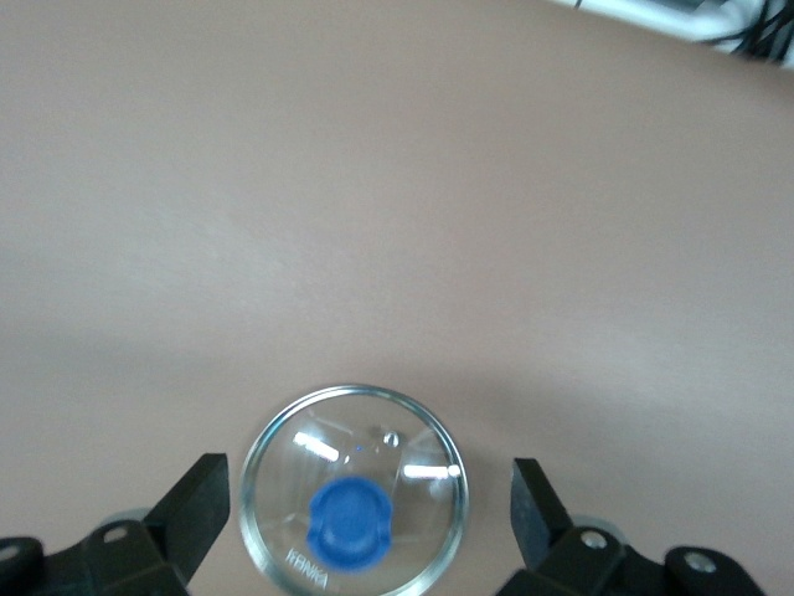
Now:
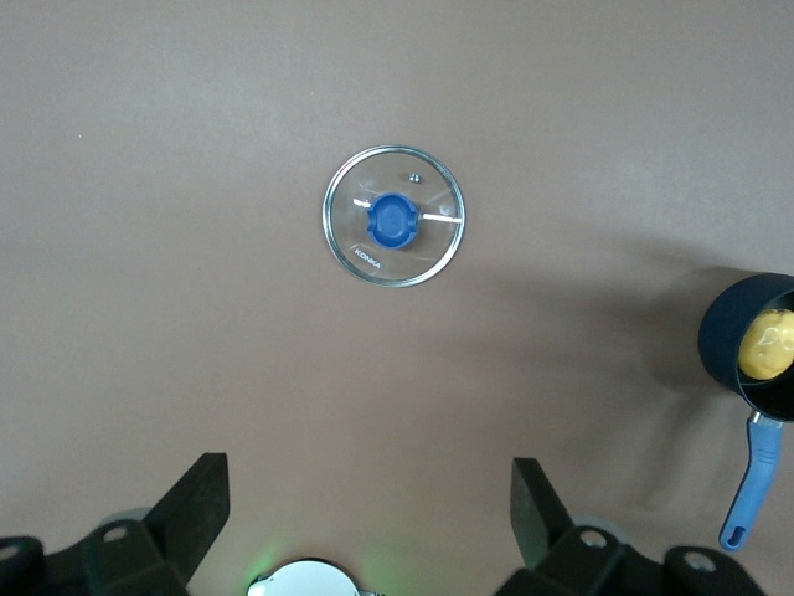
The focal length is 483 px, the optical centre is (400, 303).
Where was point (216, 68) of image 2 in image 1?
[103, 255]
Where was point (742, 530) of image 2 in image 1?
out of view
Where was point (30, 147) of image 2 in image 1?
out of view
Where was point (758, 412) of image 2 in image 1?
out of view
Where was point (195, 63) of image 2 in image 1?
[72, 246]
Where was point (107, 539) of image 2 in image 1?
on the gripper
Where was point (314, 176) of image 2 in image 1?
[234, 422]
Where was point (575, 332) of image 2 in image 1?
out of view
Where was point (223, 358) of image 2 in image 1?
out of view
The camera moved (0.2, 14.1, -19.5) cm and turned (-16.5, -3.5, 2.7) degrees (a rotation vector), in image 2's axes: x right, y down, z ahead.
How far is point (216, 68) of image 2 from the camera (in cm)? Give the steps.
In image 1: (103, 255)
Lens distortion: small
Without the rotation = (103, 255) rotated by (16.5, 3.5, -2.7) degrees = (119, 125)
Disparity in x = 119 - 216 = -97 px
Pixels from centre = 119 - 400 = -281 px
Depth = (focal length * move right - pixels from centre * move ahead) / disparity = (483 * 0.2 - (-281) * (-19.5)) / (-97) = (96.6 - 5479.5) / (-97) = -5382.9 / (-97) = 55.5 cm
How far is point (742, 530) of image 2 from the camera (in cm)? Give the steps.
In image 1: out of view, so can't triangulate
Depth: about 58.4 cm
